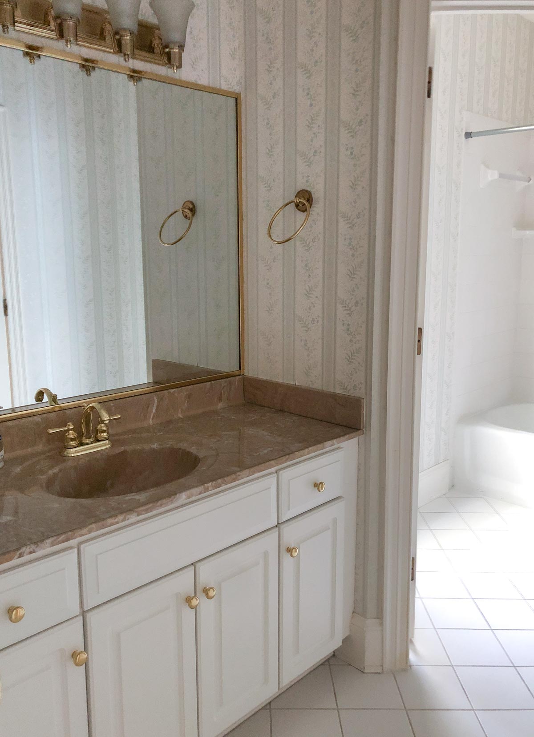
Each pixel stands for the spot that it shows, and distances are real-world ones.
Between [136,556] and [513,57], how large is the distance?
3.48 meters

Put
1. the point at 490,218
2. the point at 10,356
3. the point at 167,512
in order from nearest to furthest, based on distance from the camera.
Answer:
the point at 167,512 < the point at 10,356 < the point at 490,218

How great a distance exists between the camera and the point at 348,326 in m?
2.00

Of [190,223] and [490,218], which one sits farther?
[490,218]

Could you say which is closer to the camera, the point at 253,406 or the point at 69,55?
the point at 69,55

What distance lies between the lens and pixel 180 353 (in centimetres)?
214

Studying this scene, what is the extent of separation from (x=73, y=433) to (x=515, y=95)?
3.25m

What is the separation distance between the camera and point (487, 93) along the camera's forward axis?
134 inches

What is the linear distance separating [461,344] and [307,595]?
210 cm

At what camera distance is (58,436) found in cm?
179

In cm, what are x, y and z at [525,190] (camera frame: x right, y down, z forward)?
(161, -111, 397)

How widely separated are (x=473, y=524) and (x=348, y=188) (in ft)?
6.52

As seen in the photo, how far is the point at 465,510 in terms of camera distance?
3346 millimetres

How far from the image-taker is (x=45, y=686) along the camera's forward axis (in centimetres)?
126

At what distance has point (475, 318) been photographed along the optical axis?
144 inches

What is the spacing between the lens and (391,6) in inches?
68.4

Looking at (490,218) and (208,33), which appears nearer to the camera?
(208,33)

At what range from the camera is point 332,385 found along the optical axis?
6.79 feet

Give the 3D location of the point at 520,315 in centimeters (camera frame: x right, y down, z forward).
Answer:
(163, -34, 409)

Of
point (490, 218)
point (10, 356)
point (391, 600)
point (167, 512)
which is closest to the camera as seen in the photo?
point (167, 512)

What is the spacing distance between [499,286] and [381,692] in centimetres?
261

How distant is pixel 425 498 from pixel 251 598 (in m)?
1.98

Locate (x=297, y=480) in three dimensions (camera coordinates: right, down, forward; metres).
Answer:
(0.08, 0.31, 1.78)
